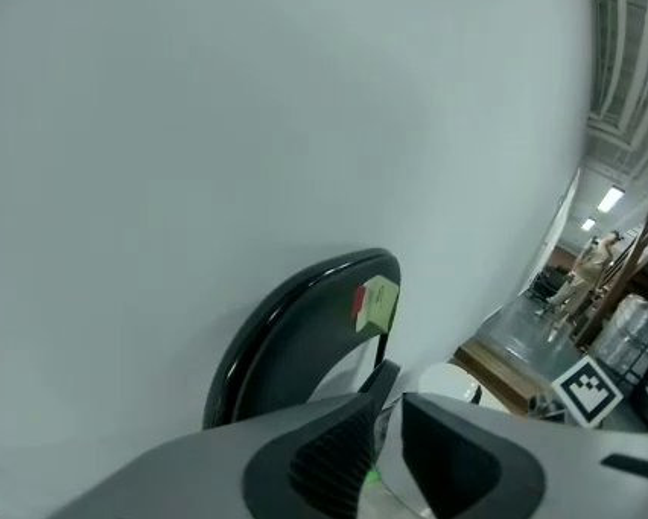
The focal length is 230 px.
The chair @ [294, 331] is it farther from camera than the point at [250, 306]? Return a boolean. false
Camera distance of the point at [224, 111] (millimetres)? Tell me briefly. The distance between the lens and the point at [224, 111] is 201 millimetres.
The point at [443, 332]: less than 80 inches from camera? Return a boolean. true
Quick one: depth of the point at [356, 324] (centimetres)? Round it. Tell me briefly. The z-distance from the camera to the point at [356, 324] is 32 centimetres.
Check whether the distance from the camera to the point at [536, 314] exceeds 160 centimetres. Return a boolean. true
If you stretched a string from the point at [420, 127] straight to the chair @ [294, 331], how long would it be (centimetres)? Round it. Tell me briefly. The Euclidean distance from the point at [420, 127] to the chair @ [294, 331] measures 36 centimetres.
